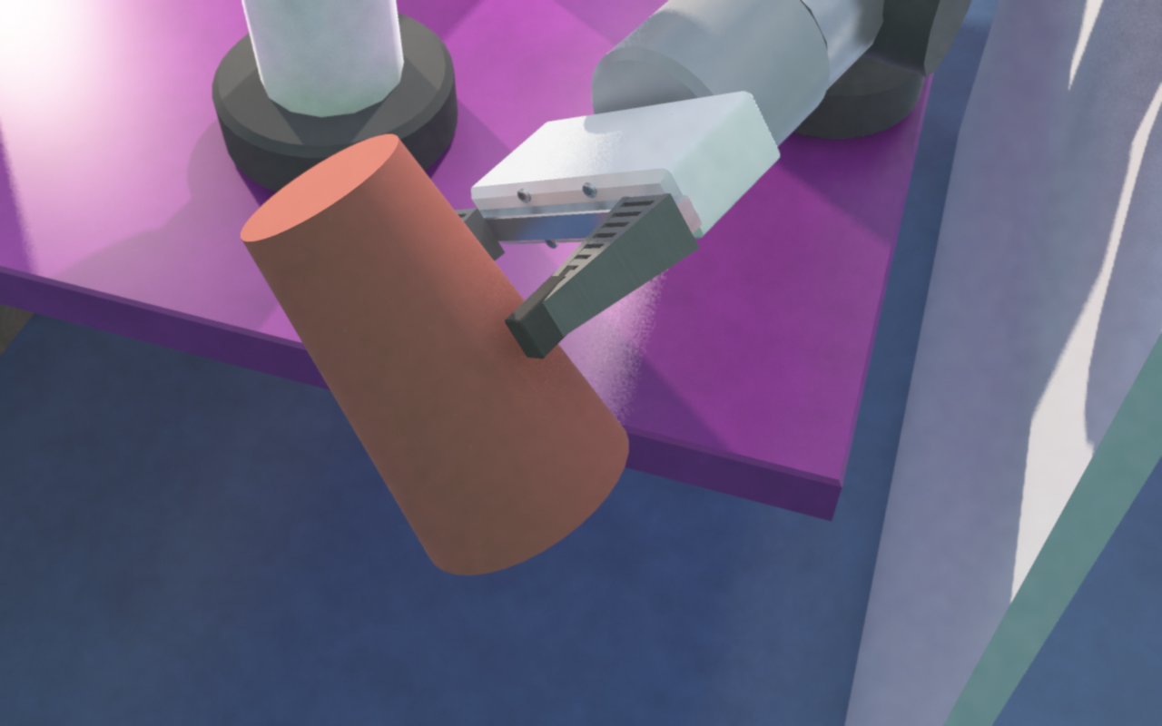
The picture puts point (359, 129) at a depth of 59.7 cm.
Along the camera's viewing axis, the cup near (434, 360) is 34.0 cm out.
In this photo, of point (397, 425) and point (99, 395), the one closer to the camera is point (397, 425).
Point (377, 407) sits 34.7 cm from the camera.
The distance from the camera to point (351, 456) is 138.7 cm.
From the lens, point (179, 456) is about 138.6 cm away.
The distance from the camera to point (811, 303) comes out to 57.5 cm.
